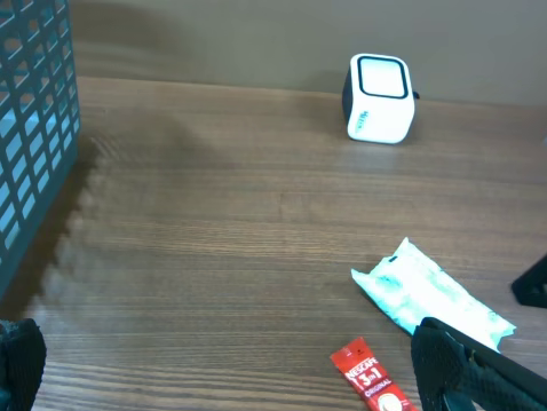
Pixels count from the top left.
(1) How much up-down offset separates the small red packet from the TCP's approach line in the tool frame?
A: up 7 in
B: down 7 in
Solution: B
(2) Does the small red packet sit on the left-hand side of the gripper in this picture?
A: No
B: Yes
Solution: A
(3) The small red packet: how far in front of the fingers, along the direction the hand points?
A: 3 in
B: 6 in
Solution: B
